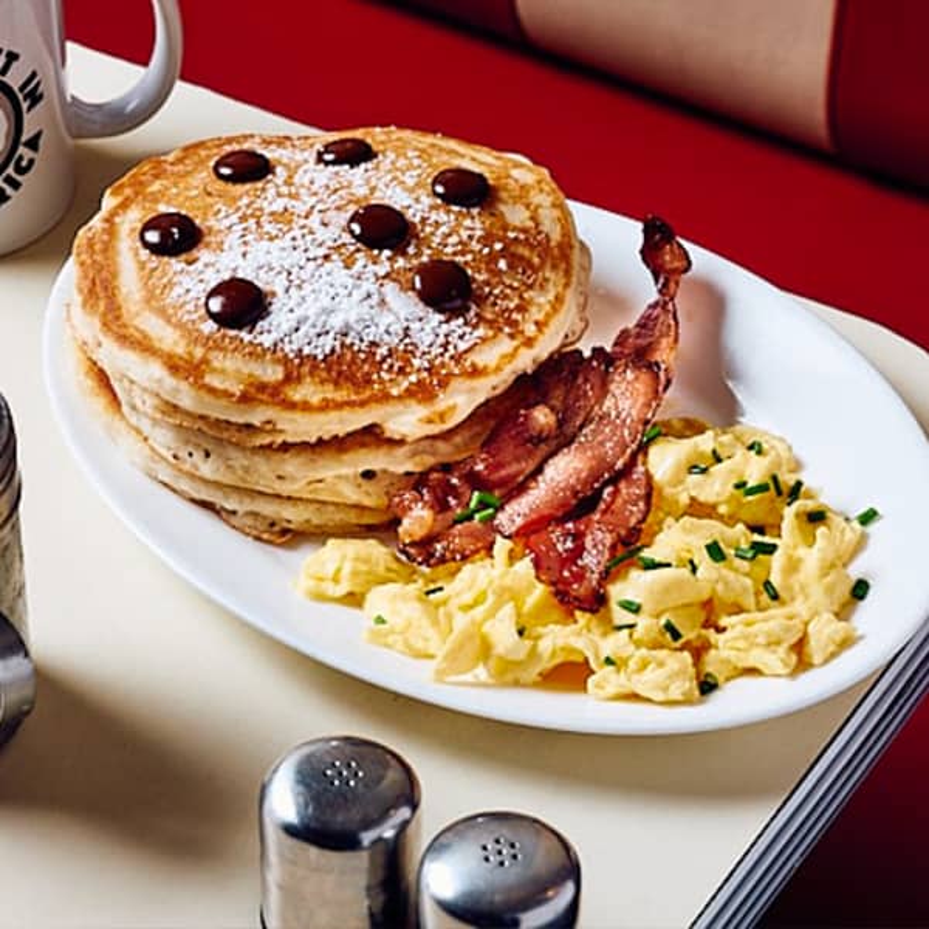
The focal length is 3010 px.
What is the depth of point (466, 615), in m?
0.806
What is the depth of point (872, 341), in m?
0.957
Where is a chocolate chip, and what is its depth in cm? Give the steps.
Pixel: (169, 234)
Edges: (140, 236), (200, 233)
Size in the image = sqrt((200 - 140)**2 + (236 - 233)**2) = 60 px
Physical size ~ 1.8 cm
Distance = focal length * physical size / size in the image = 3010 * 1.8 / 60 = 90.3 cm
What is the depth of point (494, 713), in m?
0.789
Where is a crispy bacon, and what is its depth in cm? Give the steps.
Pixel: (565, 452)
Edges: (445, 561), (689, 260)
Size in the image = sqrt((689 - 445)**2 + (561 - 260)**2) = 387 px
Physical size ~ 11.0 cm
Distance = focal length * physical size / size in the image = 3010 * 11.0 / 387 = 85.6 cm
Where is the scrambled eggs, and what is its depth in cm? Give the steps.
Pixel: (660, 593)
Edges: (307, 593), (855, 551)
Size in the image = sqrt((855 - 307)**2 + (593 - 551)**2) = 550 px
Physical size ~ 14.8 cm
Distance = focal length * physical size / size in the image = 3010 * 14.8 / 550 = 81.0 cm
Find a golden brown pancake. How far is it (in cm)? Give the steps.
Pixel: (319, 319)
Edges: (78, 366), (589, 259)
Size in the image = sqrt((589 - 78)**2 + (366 - 259)**2) = 522 px
Physical size ~ 15.0 cm
Distance = focal length * physical size / size in the image = 3010 * 15.0 / 522 = 86.5 cm
